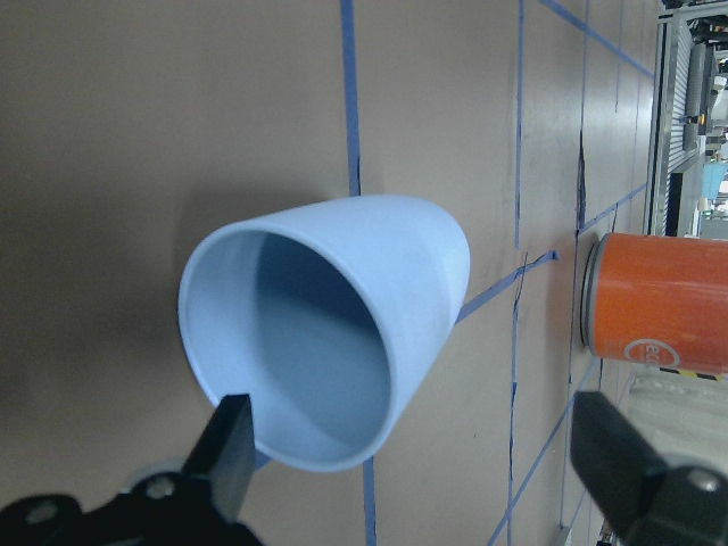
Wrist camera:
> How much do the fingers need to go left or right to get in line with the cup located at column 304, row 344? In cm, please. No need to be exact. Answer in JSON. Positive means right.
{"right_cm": -4}
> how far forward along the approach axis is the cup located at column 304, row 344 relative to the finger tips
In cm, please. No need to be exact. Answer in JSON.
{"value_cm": 5}
